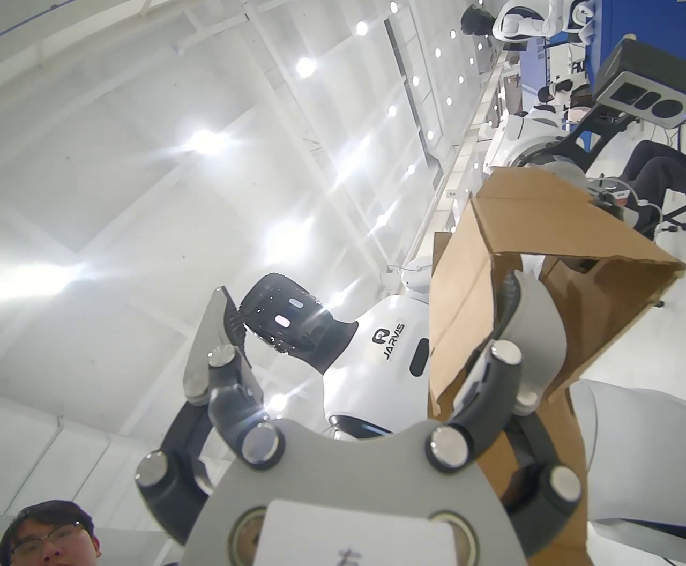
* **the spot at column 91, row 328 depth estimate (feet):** 8
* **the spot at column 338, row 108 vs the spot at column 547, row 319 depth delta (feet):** 13
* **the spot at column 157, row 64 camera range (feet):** 8
